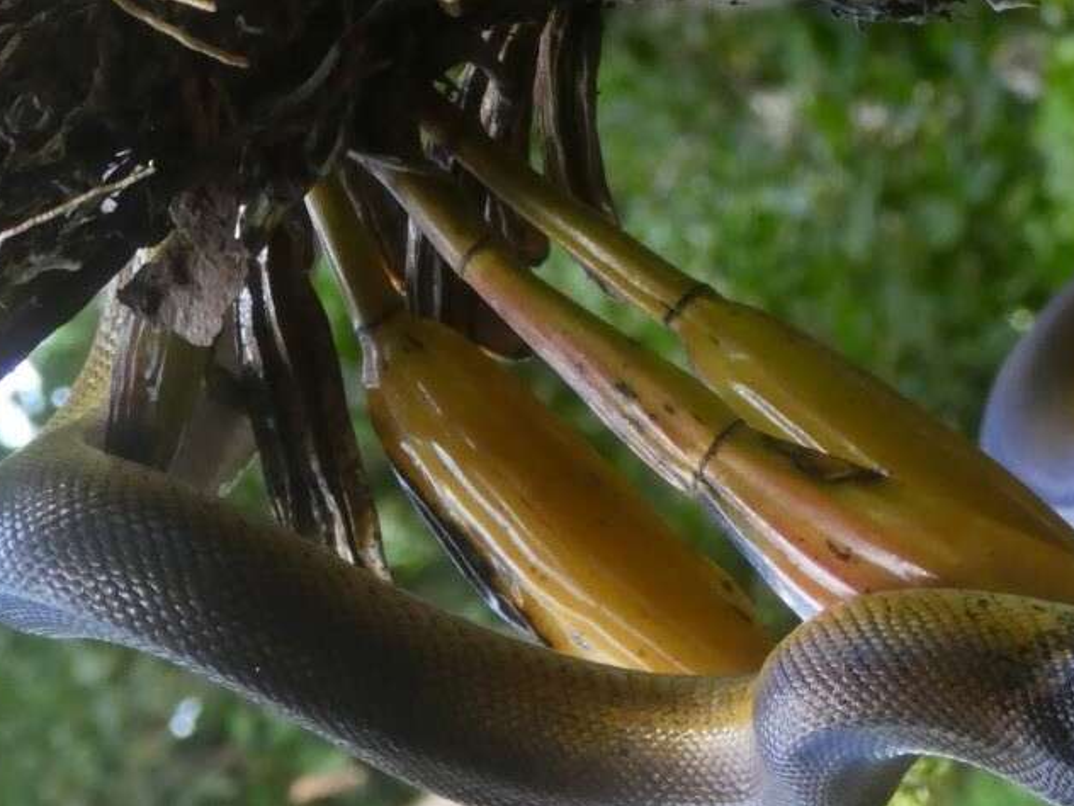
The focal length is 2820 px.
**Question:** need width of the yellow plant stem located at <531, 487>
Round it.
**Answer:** approximately 0.02 metres

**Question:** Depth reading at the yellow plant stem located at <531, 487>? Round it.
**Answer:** approximately 0.30 metres

